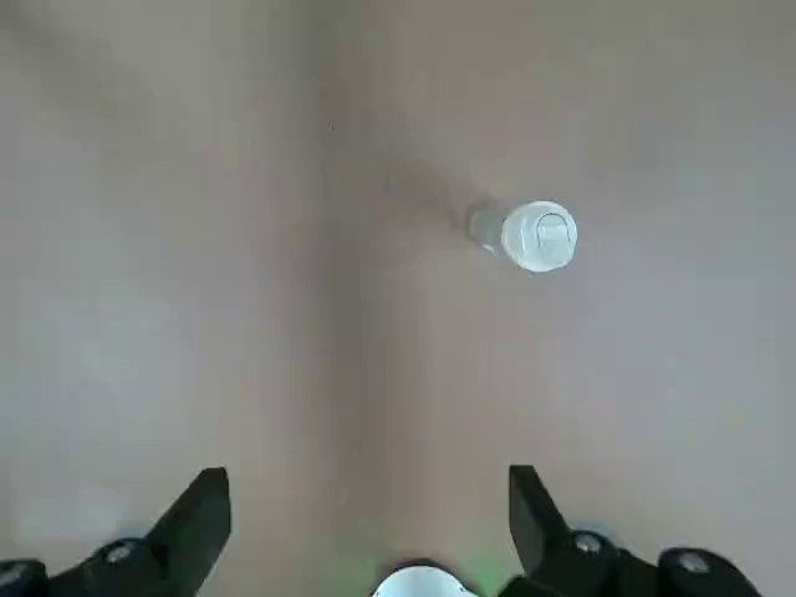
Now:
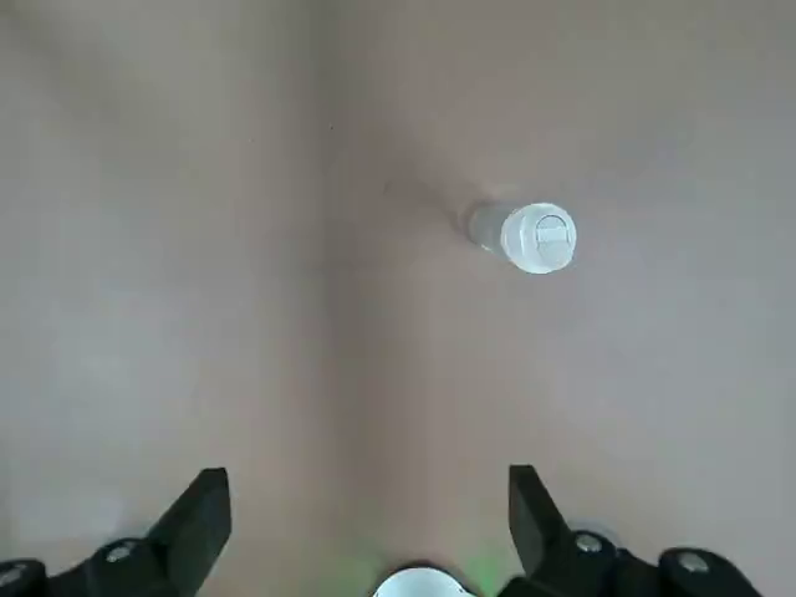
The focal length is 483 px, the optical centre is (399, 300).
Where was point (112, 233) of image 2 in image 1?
[112, 232]
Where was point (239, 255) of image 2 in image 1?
[239, 255]
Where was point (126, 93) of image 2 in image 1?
[126, 93]
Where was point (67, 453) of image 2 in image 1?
[67, 453]
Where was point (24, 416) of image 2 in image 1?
[24, 415]
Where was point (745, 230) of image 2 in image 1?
[745, 229]
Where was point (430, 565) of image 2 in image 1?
[432, 564]
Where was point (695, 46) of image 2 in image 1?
[695, 46]
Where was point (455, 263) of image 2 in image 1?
[456, 262]
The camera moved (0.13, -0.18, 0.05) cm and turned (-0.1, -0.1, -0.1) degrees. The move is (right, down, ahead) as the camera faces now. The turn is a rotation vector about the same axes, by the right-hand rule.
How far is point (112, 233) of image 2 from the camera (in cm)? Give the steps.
Same point in image 1: (112, 232)
Lens distortion: small
Corrected for the turn = (112, 232) rotated by (0.1, 0.1, 0.1) degrees = (113, 231)
Parallax in y = 231 - 233 = -2 px, too small to triangulate
Estimated depth: about 63.0 cm
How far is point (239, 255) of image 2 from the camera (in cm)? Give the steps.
Same point in image 1: (239, 255)
Lens distortion: small
Corrected for the turn = (239, 255) rotated by (0.1, 0.1, 0.1) degrees = (240, 254)
Parallax in x = 240 - 239 = 1 px, too small to triangulate
Estimated depth: about 63.3 cm
